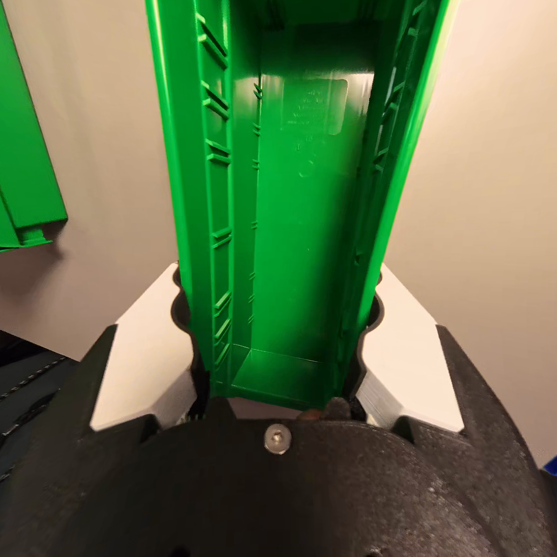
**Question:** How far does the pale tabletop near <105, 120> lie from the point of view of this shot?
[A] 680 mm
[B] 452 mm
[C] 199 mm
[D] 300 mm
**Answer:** [C]

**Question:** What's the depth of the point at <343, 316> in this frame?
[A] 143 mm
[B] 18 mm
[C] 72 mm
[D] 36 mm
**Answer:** [A]

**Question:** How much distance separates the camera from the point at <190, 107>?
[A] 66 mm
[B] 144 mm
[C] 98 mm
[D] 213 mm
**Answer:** [C]

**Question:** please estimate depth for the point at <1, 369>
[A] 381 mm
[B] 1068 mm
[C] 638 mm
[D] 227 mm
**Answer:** [A]

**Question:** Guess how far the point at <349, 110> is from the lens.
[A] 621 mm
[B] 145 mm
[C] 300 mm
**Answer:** [B]

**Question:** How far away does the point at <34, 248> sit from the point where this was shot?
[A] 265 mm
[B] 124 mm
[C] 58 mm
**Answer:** [A]

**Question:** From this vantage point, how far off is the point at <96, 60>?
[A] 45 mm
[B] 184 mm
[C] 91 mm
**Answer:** [B]

